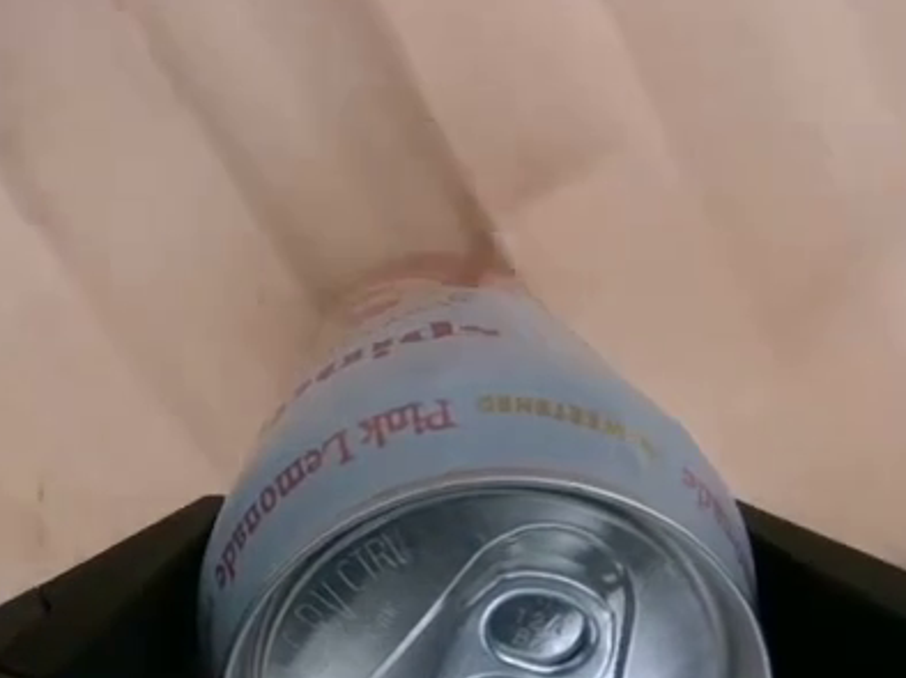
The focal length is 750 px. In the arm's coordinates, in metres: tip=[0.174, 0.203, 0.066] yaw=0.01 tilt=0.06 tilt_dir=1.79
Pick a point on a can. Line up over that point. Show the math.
Can: at (479, 601)
Spot straight below the gripper: (472, 520)
Offset right in the image ≈ -0.003 m
Offset up in the image ≈ 0.007 m (measured parallel to the ground, though from here the point appears below the landing spot)
Image right, in the arm's axes = (cos(yaw), sin(yaw)) = (cos(0.01), sin(0.01)) = (1.000, 0.010)
Image up, in the arm's axes = (-sin(yaw), cos(yaw)) = (-0.010, 1.000)
Move = offset right * image right + offset up * image up = -0.003 * (1.000, 0.010) + 0.007 * (-0.010, 1.000) = (-0.003, 0.007) m
Target = tip + move = (0.174, 0.203) + (-0.003, 0.007) = (0.171, 0.210) m
Distance to move = sqrt((-0.003)^2 + 0.007^2) = 0.008 m
Lined up before moving (within 0.02 m)? 0.008 < 0.02, so yes
